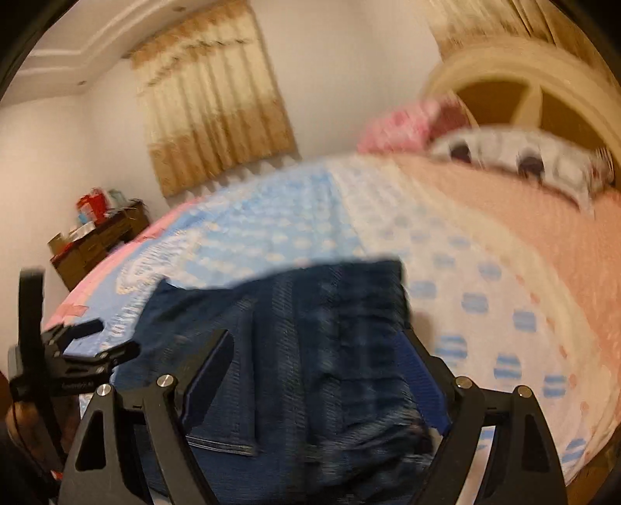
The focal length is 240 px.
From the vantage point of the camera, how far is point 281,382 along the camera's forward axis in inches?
6.49

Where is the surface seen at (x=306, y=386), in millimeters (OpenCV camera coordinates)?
(-4, 86, 157)

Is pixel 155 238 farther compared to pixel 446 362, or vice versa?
pixel 155 238

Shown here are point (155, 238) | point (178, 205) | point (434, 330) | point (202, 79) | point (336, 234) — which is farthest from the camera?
point (178, 205)

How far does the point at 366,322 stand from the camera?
16.4cm

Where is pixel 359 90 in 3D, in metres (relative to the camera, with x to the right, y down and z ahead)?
(0.448, -1.683, 1.774)

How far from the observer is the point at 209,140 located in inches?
74.67

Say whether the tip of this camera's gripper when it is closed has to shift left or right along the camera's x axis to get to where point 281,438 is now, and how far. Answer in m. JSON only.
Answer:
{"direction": "left", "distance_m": 0.022}

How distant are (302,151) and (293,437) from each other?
2303 mm

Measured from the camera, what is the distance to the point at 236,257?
1.330 ft

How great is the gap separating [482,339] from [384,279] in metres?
0.106

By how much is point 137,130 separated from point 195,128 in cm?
79.7

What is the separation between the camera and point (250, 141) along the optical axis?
6.400ft

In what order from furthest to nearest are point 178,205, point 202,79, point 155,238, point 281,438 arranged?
point 178,205
point 202,79
point 155,238
point 281,438

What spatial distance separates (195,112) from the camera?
174.2cm

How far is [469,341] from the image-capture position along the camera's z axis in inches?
6.35

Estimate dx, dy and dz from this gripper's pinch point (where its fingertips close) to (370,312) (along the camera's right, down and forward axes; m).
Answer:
(0.040, -0.005, 0.032)

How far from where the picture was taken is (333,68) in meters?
1.656

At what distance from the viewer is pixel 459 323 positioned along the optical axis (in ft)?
0.582

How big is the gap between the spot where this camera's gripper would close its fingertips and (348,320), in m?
0.046

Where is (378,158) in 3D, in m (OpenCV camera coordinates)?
(0.274, -0.455, 0.893)

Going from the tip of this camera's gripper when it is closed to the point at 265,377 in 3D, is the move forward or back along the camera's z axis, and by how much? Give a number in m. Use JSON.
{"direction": "forward", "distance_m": 0.041}

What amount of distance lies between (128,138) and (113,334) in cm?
274.4

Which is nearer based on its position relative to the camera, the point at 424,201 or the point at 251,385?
the point at 251,385

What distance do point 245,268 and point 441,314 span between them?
276 mm

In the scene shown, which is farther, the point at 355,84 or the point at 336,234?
the point at 355,84

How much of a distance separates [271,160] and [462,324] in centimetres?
228.0
